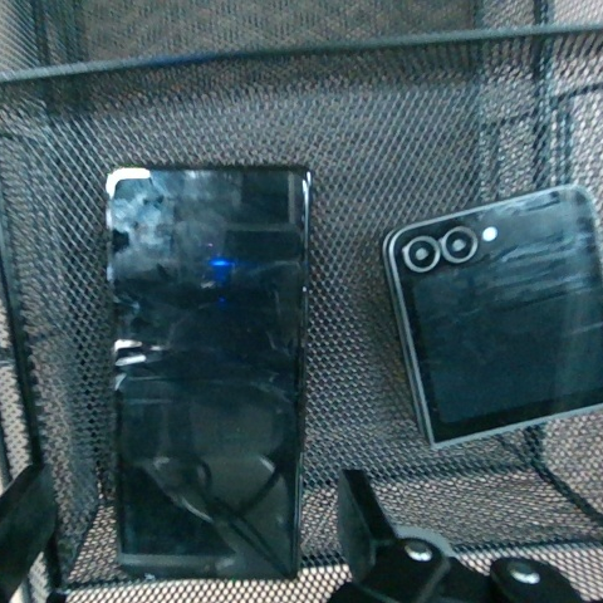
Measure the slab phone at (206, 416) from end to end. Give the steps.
Real size ≈ 15.3 cm
Endpoints: (206, 168), (206, 577)
Size in pixels = 577 − 168 = 409 px
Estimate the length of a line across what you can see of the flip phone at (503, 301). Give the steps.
Real size ≈ 8.1 cm
Endpoints: (481, 207), (532, 423)
Size in pixels = √((532 − 481)² + (423 − 207)²) = 222 px
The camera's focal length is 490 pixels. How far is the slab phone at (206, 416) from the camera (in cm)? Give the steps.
Distance = focal length × real size / size in pixels = 490 × 15.3 / 409 = 18.3 cm
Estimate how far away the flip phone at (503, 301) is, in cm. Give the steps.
Distance = focal length × real size / size in pixels = 490 × 8.1 / 222 = 17.9 cm
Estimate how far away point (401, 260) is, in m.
0.17
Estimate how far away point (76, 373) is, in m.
0.23
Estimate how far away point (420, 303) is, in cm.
17.3
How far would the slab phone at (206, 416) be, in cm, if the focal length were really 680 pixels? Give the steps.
Distance = focal length × real size / size in pixels = 680 × 15.3 / 409 = 25.4 cm
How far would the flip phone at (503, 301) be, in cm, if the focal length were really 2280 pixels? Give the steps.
Distance = focal length × real size / size in pixels = 2280 × 8.1 / 222 = 83.2 cm
